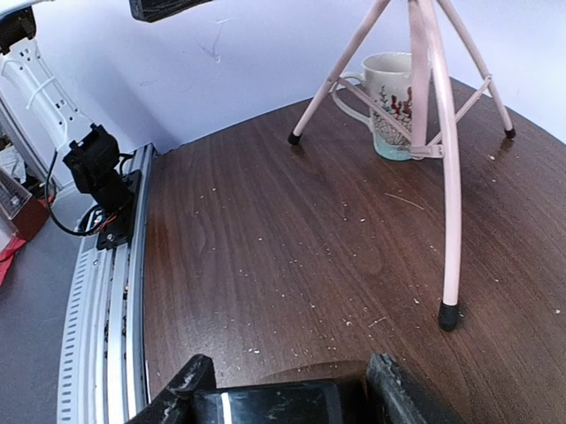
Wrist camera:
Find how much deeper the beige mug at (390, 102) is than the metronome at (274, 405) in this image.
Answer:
Just about 283 mm.
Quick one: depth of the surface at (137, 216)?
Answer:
452 mm, roughly.
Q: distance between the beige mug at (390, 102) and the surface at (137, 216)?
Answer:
Approximately 417 mm.
